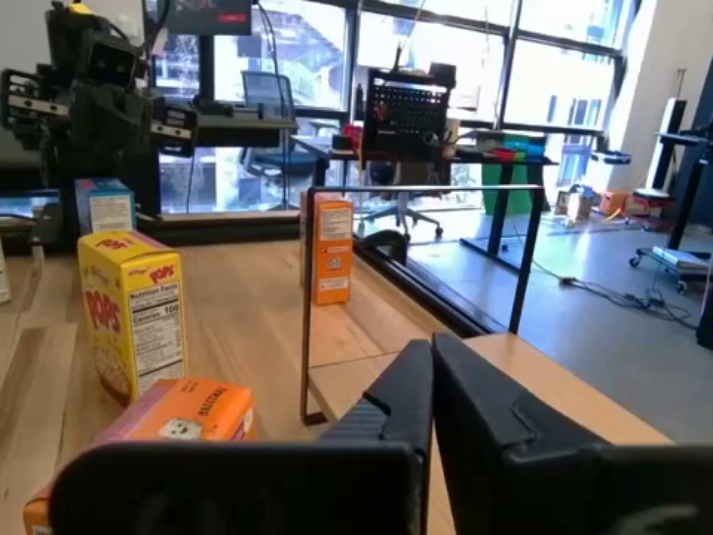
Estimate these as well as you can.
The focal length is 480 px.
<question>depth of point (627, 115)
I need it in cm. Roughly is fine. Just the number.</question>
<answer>447</answer>
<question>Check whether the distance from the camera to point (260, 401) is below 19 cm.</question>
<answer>No</answer>
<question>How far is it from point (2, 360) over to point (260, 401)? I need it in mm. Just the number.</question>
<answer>228</answer>
